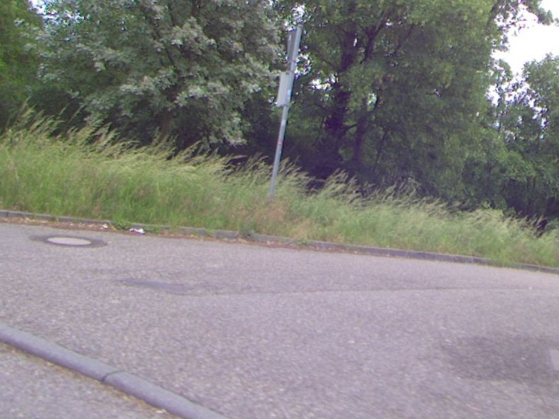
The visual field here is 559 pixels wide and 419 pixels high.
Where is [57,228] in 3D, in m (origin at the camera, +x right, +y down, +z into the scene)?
(-2.68, 0.20, 9.54)

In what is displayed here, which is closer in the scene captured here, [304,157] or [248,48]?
[248,48]

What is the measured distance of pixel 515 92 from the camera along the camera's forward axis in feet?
110

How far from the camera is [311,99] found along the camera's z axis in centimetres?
2099

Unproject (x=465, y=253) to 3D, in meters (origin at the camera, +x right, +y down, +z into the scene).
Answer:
(3.86, 0.90, 14.38)

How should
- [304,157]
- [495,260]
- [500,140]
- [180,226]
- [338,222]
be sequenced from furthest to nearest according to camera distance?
[500,140]
[304,157]
[495,260]
[338,222]
[180,226]

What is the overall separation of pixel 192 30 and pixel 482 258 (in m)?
7.57

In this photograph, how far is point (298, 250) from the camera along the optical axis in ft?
36.2

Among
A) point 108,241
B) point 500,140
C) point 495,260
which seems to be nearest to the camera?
point 108,241

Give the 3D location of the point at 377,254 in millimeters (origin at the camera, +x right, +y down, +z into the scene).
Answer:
(1729, 767, 12370)

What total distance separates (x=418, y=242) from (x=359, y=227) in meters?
1.25

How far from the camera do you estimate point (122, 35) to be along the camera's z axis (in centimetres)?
1524

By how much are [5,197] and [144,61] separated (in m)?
6.75

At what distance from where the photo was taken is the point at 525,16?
48.1 metres

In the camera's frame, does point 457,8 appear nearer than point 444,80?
Yes

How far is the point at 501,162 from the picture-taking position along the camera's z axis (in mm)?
30735

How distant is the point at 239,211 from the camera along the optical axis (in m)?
11.4

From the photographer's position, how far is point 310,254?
10.7 m

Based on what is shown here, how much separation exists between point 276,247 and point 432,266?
9.55ft

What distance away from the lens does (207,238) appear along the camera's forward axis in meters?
10.6

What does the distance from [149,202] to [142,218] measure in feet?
1.21

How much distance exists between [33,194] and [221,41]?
8.32 metres

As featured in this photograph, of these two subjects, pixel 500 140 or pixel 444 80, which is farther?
pixel 500 140
